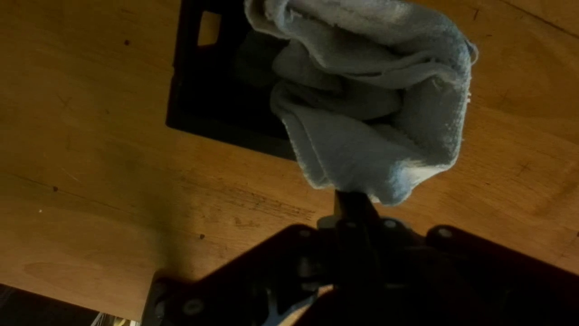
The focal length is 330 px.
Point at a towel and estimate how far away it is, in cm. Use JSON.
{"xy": [372, 64], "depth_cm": 15.4}
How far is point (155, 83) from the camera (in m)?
0.293
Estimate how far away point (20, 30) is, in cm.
27.9
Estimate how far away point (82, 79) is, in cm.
29.4
